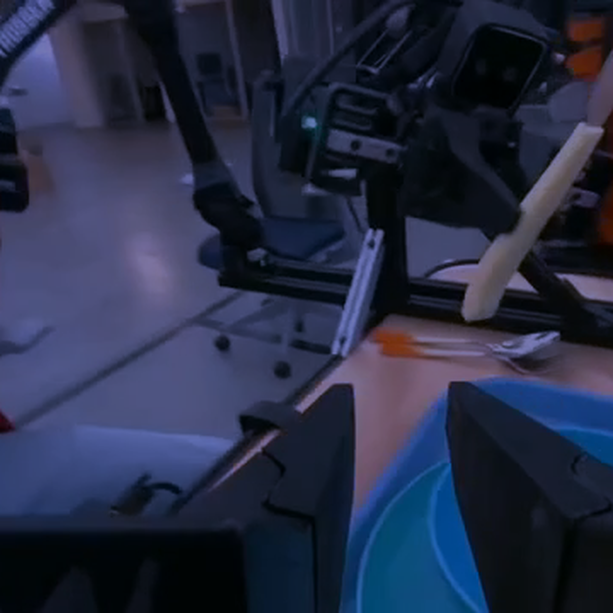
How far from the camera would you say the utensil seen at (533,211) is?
25.3 centimetres
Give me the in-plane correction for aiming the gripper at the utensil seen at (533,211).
7.6 centimetres right; 0.9 centimetres up
